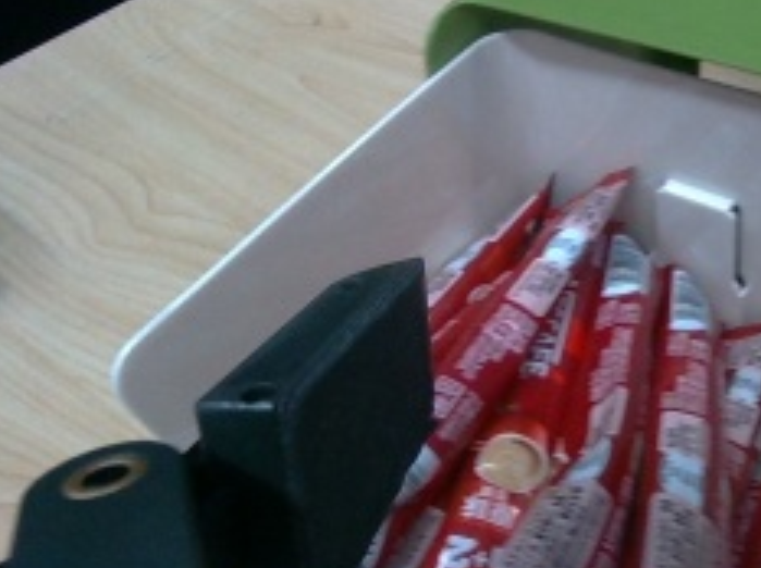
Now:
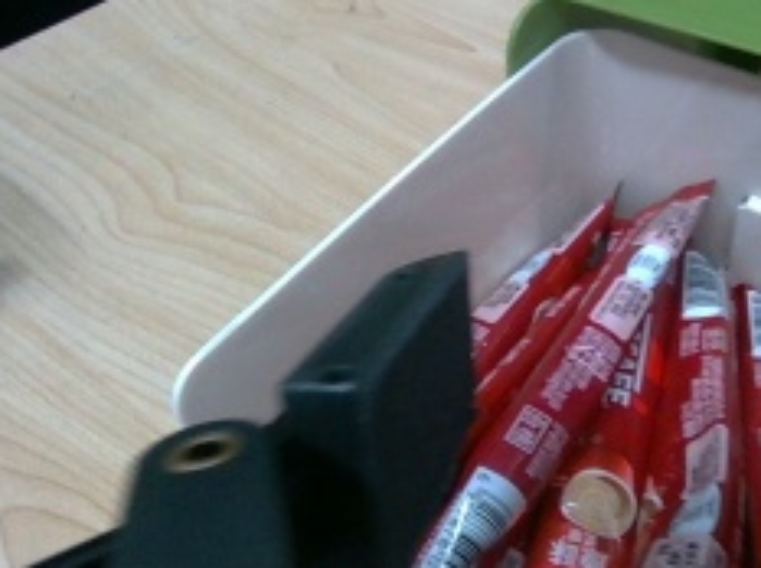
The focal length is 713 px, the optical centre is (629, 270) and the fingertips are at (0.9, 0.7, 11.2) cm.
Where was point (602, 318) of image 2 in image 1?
[518, 296]
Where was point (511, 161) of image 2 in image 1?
[443, 158]
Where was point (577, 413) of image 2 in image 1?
[492, 382]
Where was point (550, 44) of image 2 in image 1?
[467, 46]
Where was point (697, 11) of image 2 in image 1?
[602, 10]
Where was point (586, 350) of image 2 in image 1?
[501, 326]
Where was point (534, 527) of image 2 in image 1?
[450, 486]
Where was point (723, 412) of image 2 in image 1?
[625, 376]
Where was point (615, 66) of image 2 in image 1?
[533, 65]
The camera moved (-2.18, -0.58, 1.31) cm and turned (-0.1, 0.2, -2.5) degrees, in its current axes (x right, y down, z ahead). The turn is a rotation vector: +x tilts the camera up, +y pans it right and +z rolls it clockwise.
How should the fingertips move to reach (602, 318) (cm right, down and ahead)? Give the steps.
Match in image 1: (518, 296)
Lens distortion: small
Without the rotation = (518, 296) rotated by (0.1, -0.2, 2.5) degrees = (514, 290)
Shift in x = 514 - 602 = -88 px
Pixels from centre = 514 - 629 = -115 px
Depth = (focal length × move right - pixels from centre × move ahead) / shift = (713 × (-2.18) - (-115) × 1.31) / (-88) = (-1554.34 - (-150.65)) / (-88) = -1403.69 / (-88) = 16.0 cm
Right of the camera = (x - centre x) × depth / focal length = (602 - 629) × 16.0 / 713 = -0.6 cm
Down from the camera = (y - centre y) × depth / focal length = (318 - 270) × 16.0 / 713 = 1.1 cm
Offset = (right, down, depth) - fingertips = (-0.6, 1.1, 16.0) - (0.9, 0.7, 11.2) = (-1.5, 0.4, 4.8) cm
Is that point where the fingertips would close? no
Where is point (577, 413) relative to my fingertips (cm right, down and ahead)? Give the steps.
Match in image 1: (492, 382)
Lens distortion: small
Without the rotation = (492, 382) rotated by (0.1, -0.2, 2.5) degrees = (485, 375)
Shift in x = 485 - 577 = -92 px
Pixels from centre = 485 - 629 = -144 px
Depth = (focal length × move right - pixels from centre × move ahead) / shift = (713 × (-2.18) - (-144) × 1.31) / (-92) = (-1554.34 - (-188.64)) / (-92) = -1365.7 / (-92) = 14.8 cm
Right of the camera = (x - centre x) × depth / focal length = (577 - 629) × 14.8 / 713 = -1.1 cm
Down from the camera = (y - centre y) × depth / focal length = (413 - 270) × 14.8 / 713 = 3.0 cm
Offset = (right, down, depth) - fingertips = (-1.1, 3.0, 14.8) - (0.9, 0.7, 11.2) = (-2.0, 2.3, 3.6) cm
Is that point where the fingertips would close? no
